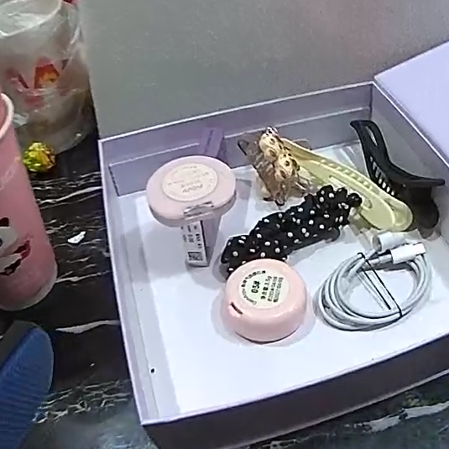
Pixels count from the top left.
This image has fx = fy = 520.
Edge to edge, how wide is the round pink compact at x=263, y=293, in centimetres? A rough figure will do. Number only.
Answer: 5
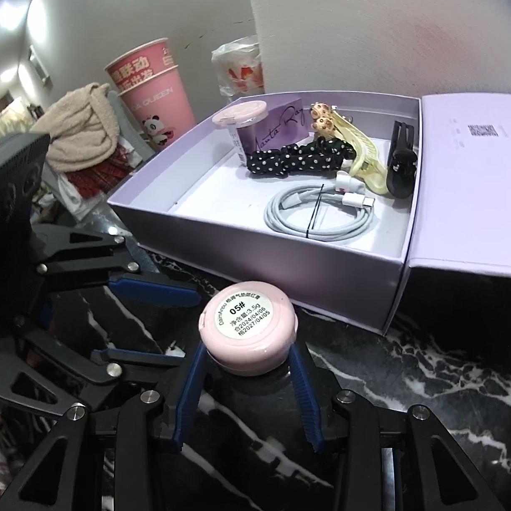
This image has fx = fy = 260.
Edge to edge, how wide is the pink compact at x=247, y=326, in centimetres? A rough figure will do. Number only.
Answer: 5
